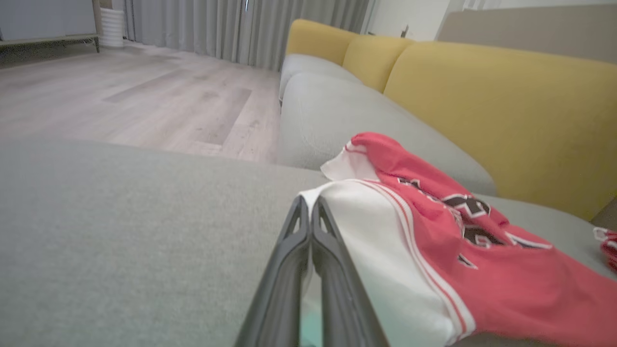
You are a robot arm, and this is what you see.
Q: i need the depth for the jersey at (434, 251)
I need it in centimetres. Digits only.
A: 15.1
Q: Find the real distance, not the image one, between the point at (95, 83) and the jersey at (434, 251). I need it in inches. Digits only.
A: 80.3
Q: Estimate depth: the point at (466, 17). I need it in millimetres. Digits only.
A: 1302
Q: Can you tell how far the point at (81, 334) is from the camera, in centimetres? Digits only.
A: 11.8
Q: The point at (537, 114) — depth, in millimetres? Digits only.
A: 582
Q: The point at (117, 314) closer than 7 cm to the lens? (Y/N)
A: N
